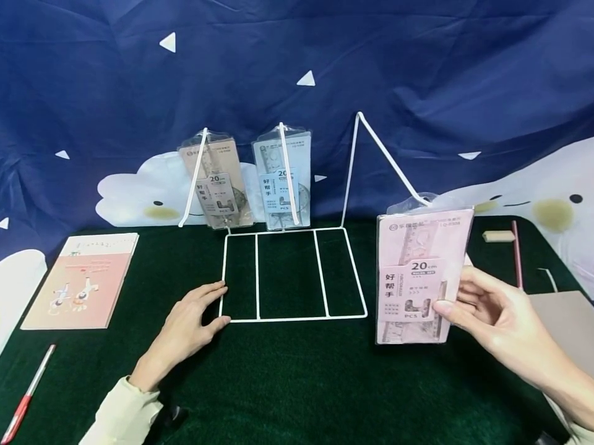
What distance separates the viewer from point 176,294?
55.5 cm

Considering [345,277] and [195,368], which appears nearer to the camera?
[195,368]

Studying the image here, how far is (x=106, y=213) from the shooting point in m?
0.621

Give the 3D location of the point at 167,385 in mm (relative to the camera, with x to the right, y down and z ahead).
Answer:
(-206, 291, 451)

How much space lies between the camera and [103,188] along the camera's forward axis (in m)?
0.542

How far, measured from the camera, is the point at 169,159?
457mm

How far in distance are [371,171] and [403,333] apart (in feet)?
0.971

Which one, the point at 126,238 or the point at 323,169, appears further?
the point at 126,238

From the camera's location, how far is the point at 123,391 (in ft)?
1.202

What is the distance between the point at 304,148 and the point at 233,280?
1.026 ft

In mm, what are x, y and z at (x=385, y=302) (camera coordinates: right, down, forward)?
(103, 105, 366)

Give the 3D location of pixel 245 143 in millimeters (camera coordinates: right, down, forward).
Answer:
(-85, -144, 476)

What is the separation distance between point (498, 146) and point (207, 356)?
560 millimetres

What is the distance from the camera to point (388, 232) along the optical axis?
0.309 m

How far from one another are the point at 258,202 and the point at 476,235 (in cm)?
44.5

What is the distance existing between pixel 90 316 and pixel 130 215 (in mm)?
242

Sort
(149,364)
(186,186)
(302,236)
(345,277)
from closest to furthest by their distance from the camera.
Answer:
(149,364) → (186,186) → (345,277) → (302,236)

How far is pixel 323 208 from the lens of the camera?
24.83 inches

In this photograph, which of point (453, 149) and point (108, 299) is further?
point (108, 299)

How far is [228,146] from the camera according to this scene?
435 mm

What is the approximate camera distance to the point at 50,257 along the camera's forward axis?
0.614 meters

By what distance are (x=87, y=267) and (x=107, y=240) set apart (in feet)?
0.274

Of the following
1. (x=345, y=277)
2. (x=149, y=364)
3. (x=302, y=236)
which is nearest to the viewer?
(x=149, y=364)
